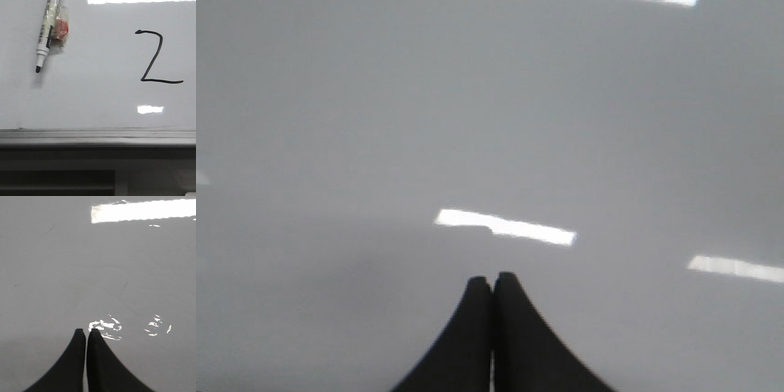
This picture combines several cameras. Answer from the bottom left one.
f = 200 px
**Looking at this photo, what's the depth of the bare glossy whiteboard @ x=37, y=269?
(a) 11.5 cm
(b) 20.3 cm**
(b) 20.3 cm

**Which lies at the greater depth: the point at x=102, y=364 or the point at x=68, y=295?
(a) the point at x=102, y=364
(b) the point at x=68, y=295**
(b) the point at x=68, y=295

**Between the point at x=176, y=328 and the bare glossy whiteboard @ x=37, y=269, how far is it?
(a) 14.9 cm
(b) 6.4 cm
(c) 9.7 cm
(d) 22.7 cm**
(a) 14.9 cm

